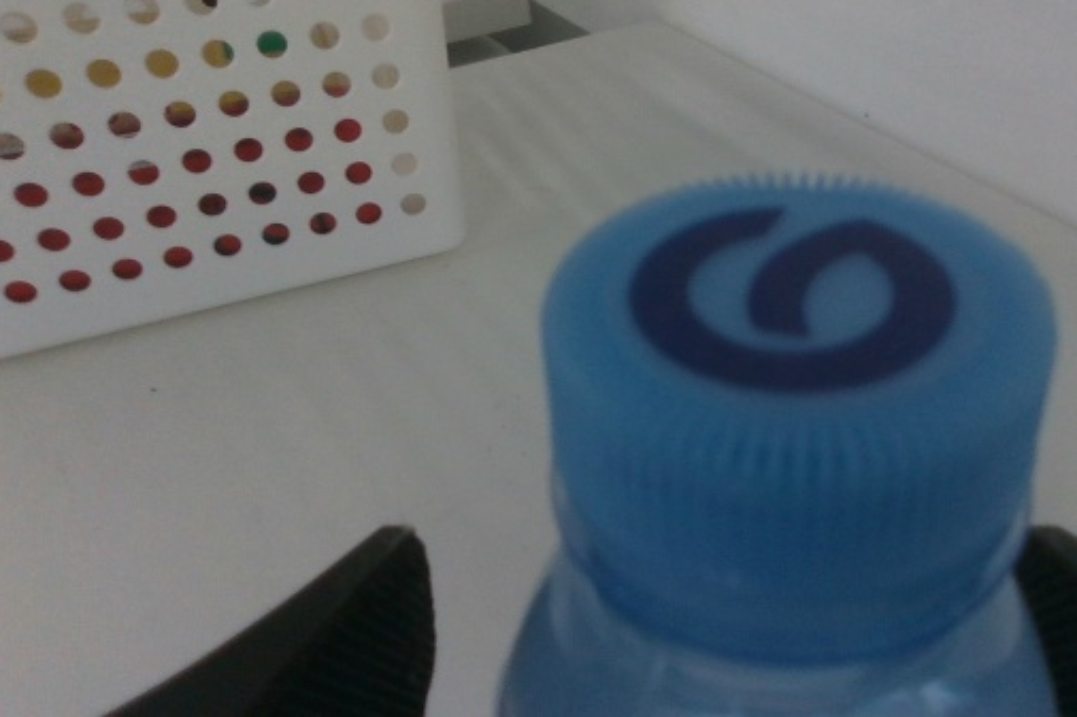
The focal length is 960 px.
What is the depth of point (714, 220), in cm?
38.3
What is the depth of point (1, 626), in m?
0.239
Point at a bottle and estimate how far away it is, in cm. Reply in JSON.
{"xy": [799, 330], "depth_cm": 32.0}
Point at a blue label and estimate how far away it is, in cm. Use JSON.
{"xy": [831, 367], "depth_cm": 30.3}
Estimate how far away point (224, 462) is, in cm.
28.3
